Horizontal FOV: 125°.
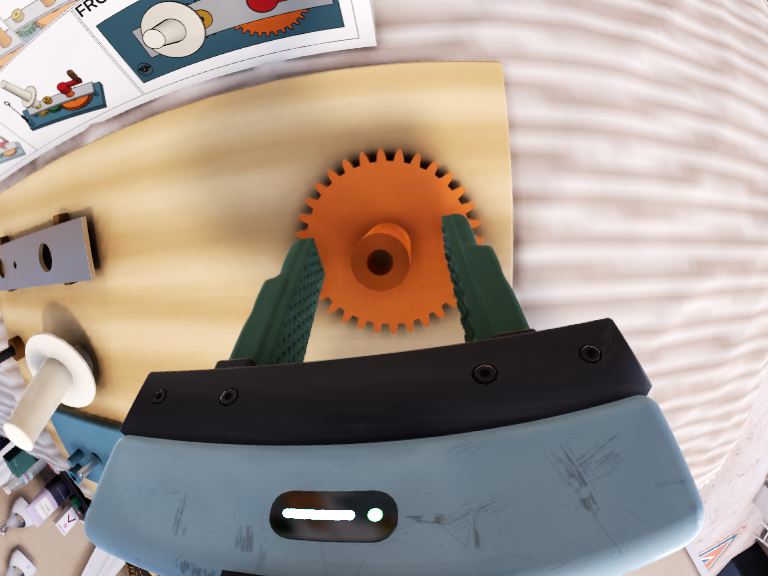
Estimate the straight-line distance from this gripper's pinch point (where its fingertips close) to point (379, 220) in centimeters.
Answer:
3.4

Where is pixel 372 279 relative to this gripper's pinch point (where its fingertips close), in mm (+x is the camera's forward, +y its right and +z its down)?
(-9, -3, 15)

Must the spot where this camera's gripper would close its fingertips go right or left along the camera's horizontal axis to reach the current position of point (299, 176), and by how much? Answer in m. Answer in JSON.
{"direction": "left", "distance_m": 0.046}

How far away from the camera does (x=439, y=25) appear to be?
162mm

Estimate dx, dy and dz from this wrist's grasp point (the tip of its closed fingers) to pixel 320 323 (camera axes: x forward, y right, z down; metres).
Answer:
(0.059, -0.037, 0.040)

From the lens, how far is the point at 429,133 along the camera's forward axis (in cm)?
17.5

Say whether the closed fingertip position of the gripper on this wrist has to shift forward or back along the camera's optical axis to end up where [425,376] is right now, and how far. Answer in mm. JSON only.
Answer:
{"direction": "back", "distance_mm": 90}

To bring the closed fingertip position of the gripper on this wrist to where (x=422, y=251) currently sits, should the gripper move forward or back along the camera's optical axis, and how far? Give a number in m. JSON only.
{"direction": "forward", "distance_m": 0.032}

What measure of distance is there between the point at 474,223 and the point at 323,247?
0.081 metres

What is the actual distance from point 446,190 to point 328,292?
84 millimetres

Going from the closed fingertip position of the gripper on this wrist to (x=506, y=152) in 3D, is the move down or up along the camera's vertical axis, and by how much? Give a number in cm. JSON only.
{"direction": "up", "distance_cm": 5.6}

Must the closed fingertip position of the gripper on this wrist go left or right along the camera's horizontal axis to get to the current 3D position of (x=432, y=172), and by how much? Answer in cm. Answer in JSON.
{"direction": "right", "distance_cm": 2.6}

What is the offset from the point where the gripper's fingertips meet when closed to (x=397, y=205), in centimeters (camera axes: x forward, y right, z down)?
(2.6, 0.9, -2.4)

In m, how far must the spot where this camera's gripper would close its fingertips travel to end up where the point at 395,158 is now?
0.052

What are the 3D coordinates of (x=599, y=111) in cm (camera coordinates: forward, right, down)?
(16.3, 12.9, -10.5)

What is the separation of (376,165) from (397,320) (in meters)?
0.085

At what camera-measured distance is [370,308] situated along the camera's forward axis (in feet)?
0.638

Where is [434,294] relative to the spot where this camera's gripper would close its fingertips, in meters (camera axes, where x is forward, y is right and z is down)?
(0.038, 0.029, 0.022)

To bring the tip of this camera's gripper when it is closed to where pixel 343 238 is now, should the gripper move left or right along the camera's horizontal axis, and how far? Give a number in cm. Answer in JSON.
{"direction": "left", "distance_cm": 2.0}

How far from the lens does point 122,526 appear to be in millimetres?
40
